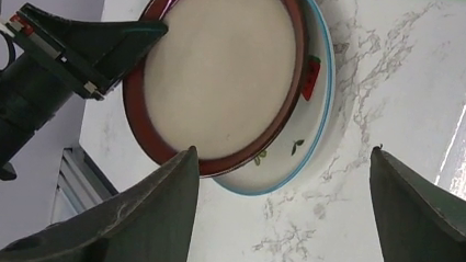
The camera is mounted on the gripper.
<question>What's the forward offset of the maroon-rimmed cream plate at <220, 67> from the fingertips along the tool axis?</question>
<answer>19.4 cm</answer>
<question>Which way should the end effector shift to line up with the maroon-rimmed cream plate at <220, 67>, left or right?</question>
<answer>Left</answer>
